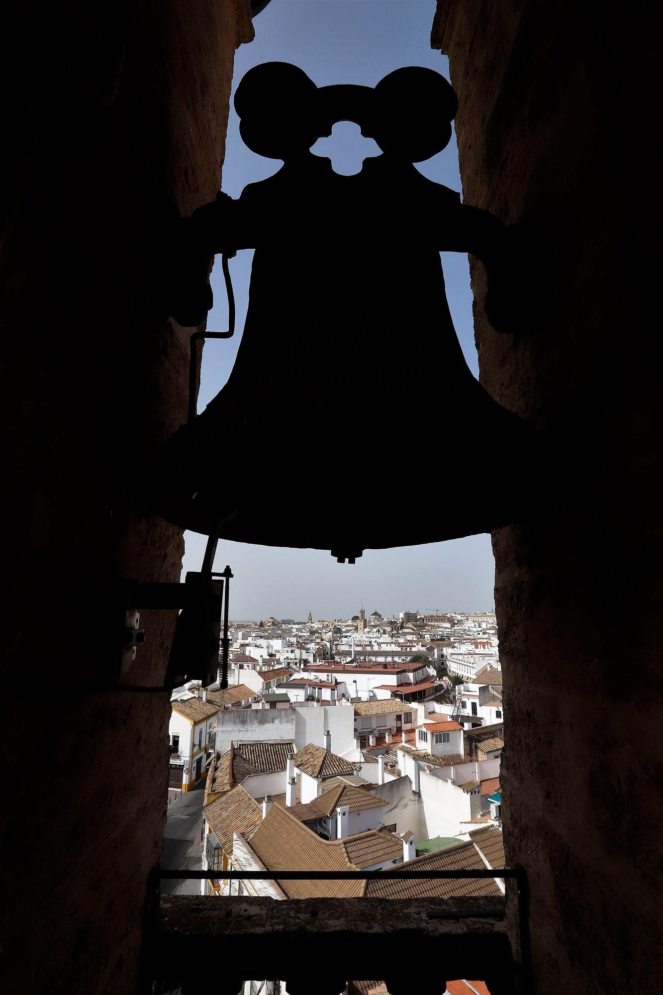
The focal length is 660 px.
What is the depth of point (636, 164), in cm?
160.1
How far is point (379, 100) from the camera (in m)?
1.992
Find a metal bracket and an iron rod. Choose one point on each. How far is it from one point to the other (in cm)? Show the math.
Metal bracket: pixel (187, 627), depth ~ 168.0 cm
Iron rod: pixel (334, 873), depth ~ 202.2 cm
Difference in the image plane ~ 90.1 cm
Depth difference = 202.2 - 168.0 = 34.2 cm
Straight-line distance = sqrt(difference in the image plane**2 + depth difference**2) = sqrt(90.1**2 + 34.2**2) = 96.4 cm
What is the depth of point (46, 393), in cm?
144.0
